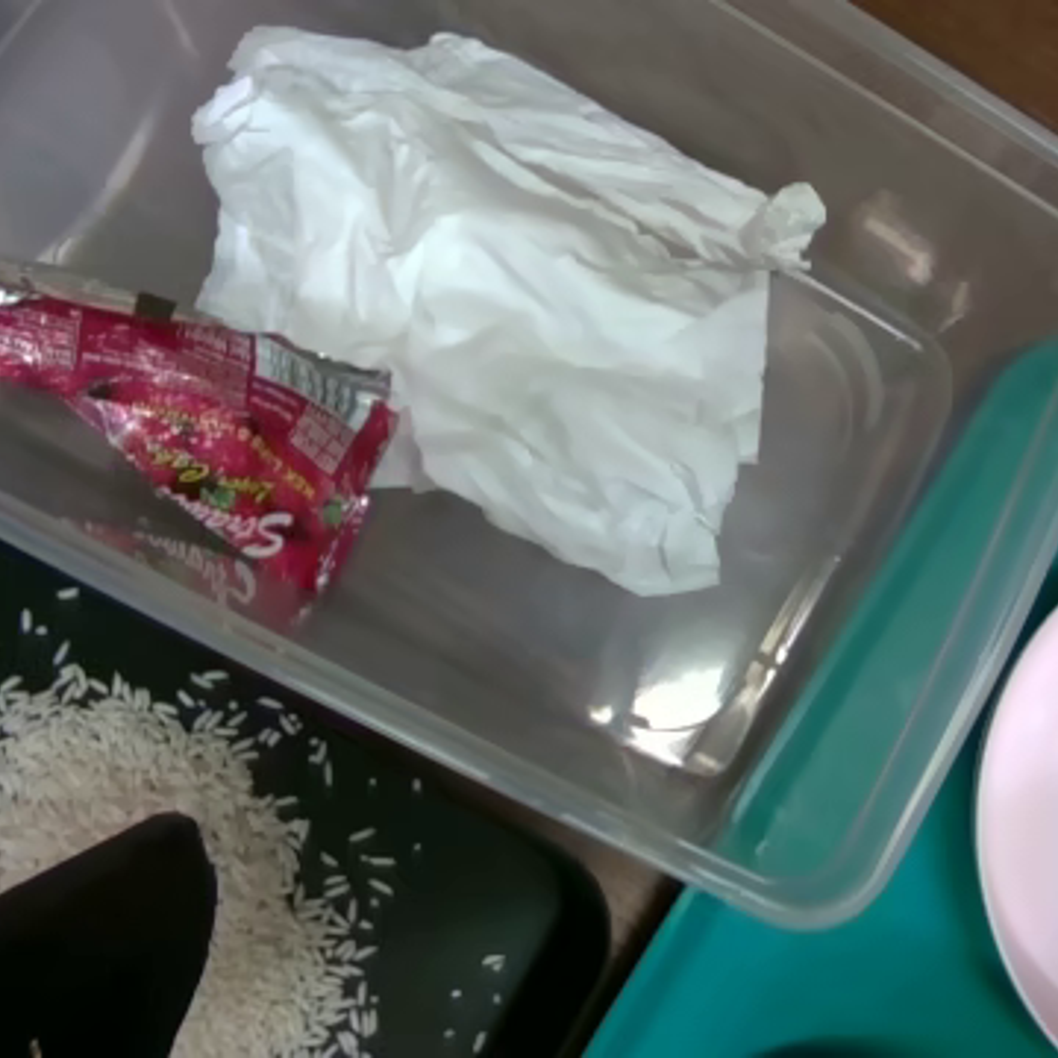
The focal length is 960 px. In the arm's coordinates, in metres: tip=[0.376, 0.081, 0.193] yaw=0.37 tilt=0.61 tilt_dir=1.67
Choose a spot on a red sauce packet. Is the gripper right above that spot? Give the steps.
Red sauce packet: at (145, 415)
Where the gripper would land: (547, 729)
Offset right in the image ≈ -0.111 m
Offset up in the image ≈ 0.085 m
Image right, in the arm's axes = (cos(yaw), sin(yaw)) = (cos(0.37), sin(0.37)) = (0.932, 0.362)
Image up, in the arm's axes = (-sin(yaw), cos(yaw)) = (-0.362, 0.932)
Move = offset right × image right + offset up × image up = -0.111 × (0.932, 0.362) + 0.085 × (-0.362, 0.932) = (-0.134, 0.039) m
New position = tip + move = (0.376, 0.081) + (-0.134, 0.039) = (0.242, 0.120) m
Length of the move = √((-0.134)² + 0.039²) = 0.140 m
Lined up (within 0.02 m)? 0.140 ≥ 0.02, so no
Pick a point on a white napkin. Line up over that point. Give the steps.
White napkin: at (509, 295)
Where the gripper would land: (547, 729)
Offset right in the image ≈ -0.015 m
Offset up in the image ≈ 0.124 m
Image right, in the arm's axes = (cos(yaw), sin(yaw)) = (cos(0.37), sin(0.37)) = (0.932, 0.362)
Image up, in the arm's axes = (-sin(yaw), cos(yaw)) = (-0.362, 0.932)
Move = offset right × image right + offset up × image up = -0.015 × (0.932, 0.362) + 0.124 × (-0.362, 0.932) = (-0.059, 0.110) m
New position = tip + move = (0.376, 0.081) + (-0.059, 0.110) = (0.317, 0.191) m
Length of the move = √((-0.059)² + 0.110²) = 0.125 m
Already lined up (within 0.02 m)? 0.125 ≥ 0.02, so no
